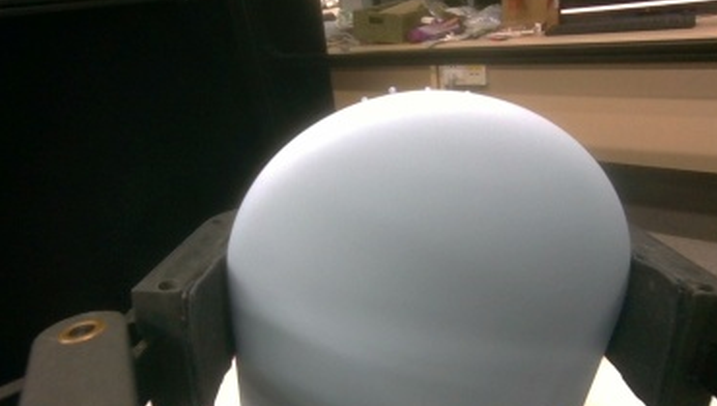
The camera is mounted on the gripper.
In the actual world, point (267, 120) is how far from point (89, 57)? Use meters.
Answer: 0.54
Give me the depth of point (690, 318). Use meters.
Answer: 0.07
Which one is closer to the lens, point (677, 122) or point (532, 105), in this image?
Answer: point (677, 122)
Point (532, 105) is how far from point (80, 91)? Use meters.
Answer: 1.45
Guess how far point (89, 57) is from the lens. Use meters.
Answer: 1.11
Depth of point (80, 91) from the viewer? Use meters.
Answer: 1.11
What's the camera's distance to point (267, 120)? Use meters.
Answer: 1.47
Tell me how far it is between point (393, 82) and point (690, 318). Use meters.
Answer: 1.85
